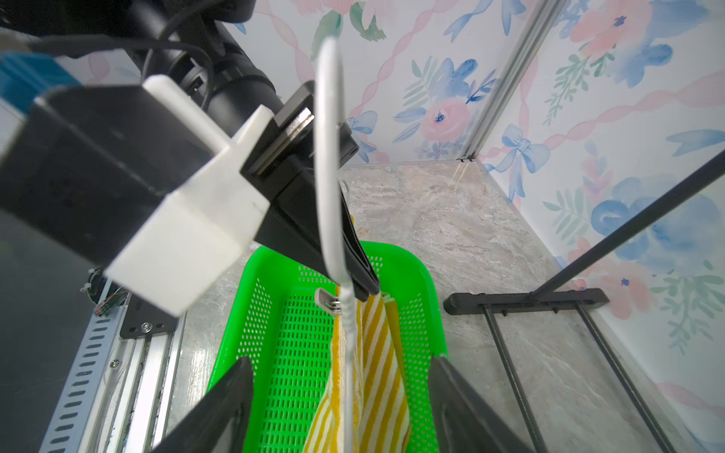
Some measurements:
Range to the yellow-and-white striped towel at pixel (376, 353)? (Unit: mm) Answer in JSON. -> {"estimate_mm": 330}
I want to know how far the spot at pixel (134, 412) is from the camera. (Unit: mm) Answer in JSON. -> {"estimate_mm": 316}
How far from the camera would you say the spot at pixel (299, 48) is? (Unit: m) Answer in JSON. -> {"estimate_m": 0.498}
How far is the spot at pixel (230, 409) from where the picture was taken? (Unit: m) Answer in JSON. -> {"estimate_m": 0.076}
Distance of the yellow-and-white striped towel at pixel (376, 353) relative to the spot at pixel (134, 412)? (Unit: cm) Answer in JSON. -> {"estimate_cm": 31.0}
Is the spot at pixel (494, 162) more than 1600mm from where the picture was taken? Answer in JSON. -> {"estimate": false}
